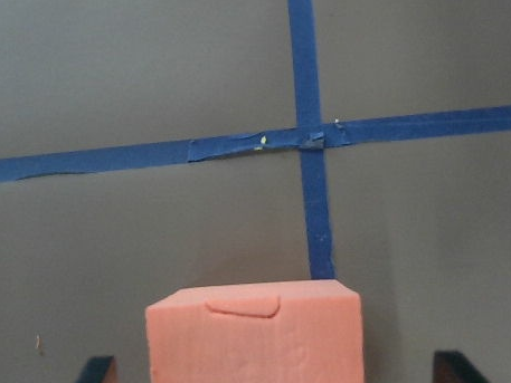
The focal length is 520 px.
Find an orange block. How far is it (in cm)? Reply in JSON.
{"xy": [256, 362], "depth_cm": 14.4}
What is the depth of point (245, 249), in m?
0.207
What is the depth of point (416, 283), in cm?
20.1
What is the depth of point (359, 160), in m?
0.207
